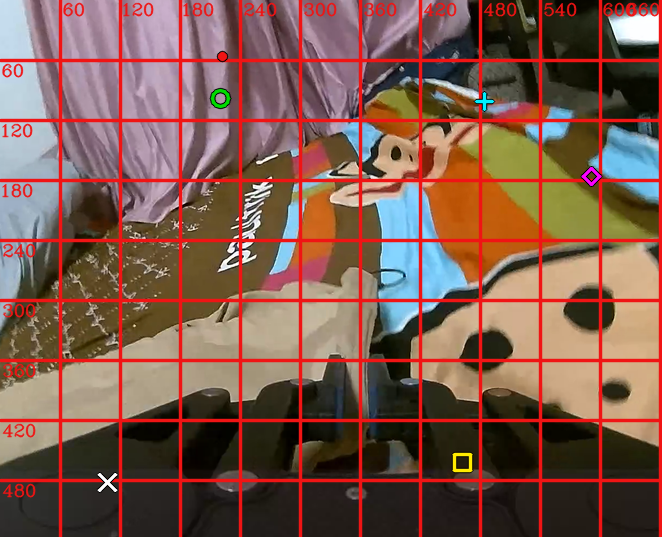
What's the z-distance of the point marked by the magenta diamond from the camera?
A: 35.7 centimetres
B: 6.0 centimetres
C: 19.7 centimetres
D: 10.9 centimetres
A: 35.7 centimetres
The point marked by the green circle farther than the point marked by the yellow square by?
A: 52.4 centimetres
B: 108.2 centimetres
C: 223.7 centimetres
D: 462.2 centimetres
B: 108.2 centimetres
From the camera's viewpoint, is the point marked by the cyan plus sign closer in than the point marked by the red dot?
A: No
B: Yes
B: Yes
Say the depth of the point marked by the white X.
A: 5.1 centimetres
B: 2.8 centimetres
A: 5.1 centimetres
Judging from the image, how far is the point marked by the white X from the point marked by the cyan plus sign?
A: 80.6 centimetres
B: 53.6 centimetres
A: 80.6 centimetres
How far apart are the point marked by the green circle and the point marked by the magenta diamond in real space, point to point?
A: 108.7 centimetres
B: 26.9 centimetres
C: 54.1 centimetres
A: 108.7 centimetres
